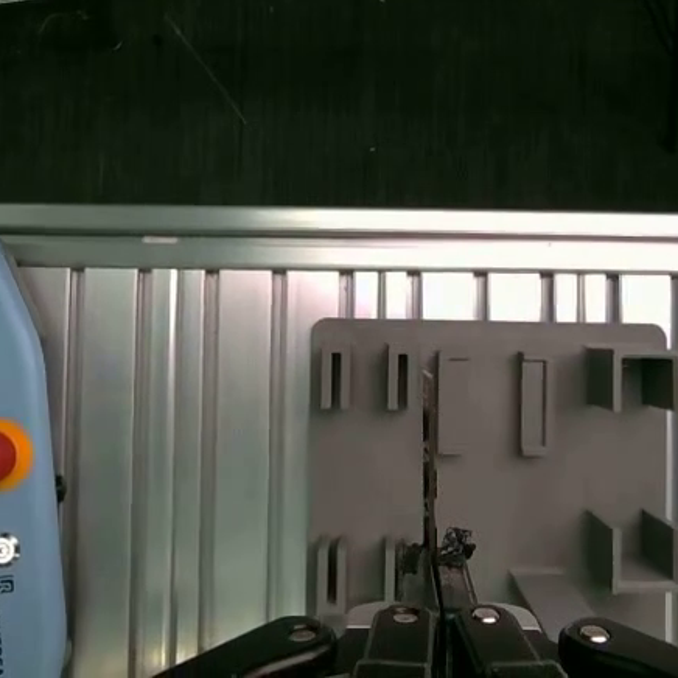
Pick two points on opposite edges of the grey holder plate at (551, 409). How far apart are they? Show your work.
True size ~ 20.7 cm
Edges: (310, 475), (666, 481)
Apparent size = sqrt((666 - 310)**2 + (481 - 475)**2) = 356 px
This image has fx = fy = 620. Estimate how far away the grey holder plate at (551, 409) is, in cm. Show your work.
Distance = focal length * true size / apparent size = 620 * 20.7 / 356 = 36.1 cm
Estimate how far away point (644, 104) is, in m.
1.173
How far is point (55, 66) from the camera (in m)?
1.155
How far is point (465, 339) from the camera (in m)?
0.355
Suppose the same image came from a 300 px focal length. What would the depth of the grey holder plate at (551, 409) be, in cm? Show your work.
Distance = focal length * true size / apparent size = 300 * 20.7 / 356 = 17.4 cm
